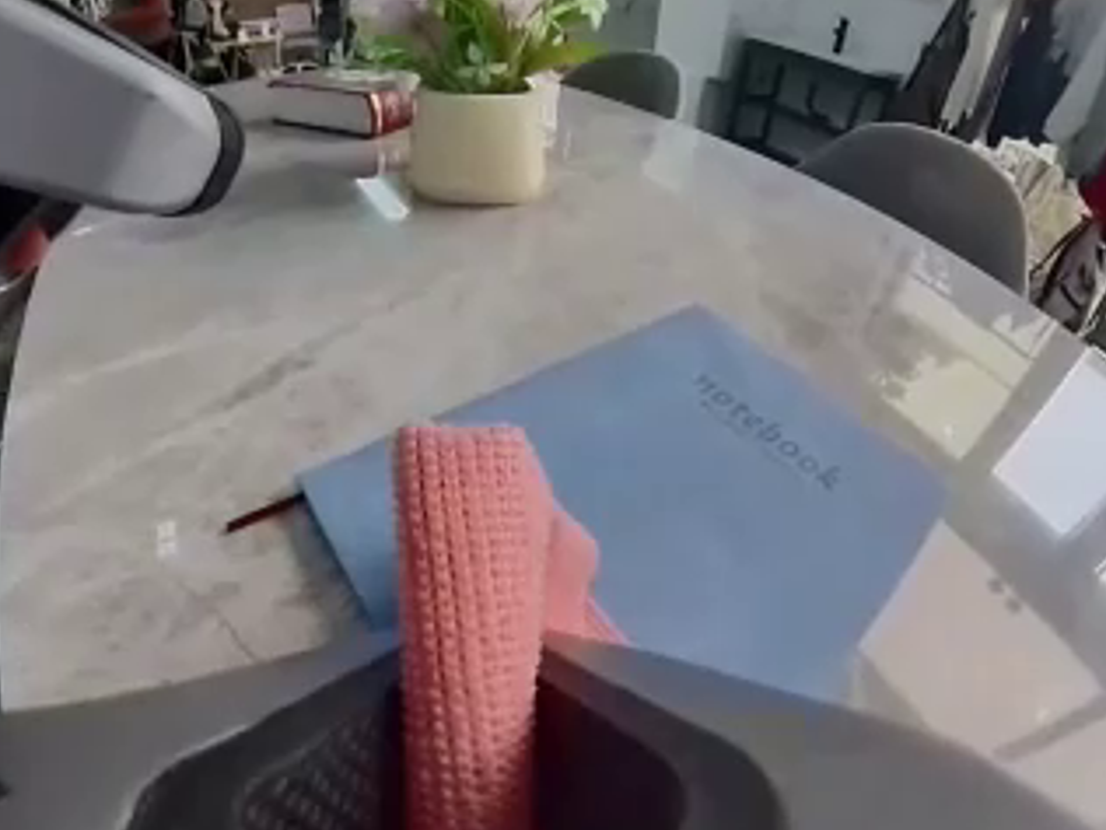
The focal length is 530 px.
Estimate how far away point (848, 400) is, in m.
0.22
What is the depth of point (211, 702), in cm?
6.4
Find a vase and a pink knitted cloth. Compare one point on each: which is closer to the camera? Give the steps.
Vase: pixel (474, 148), depth ≈ 35.2 cm
Pink knitted cloth: pixel (495, 572), depth ≈ 7.6 cm
Comparison: 7.6 < 35.2
Answer: pink knitted cloth
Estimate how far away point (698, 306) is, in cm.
26.9
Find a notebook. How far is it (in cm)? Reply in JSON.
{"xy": [754, 516], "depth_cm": 16.7}
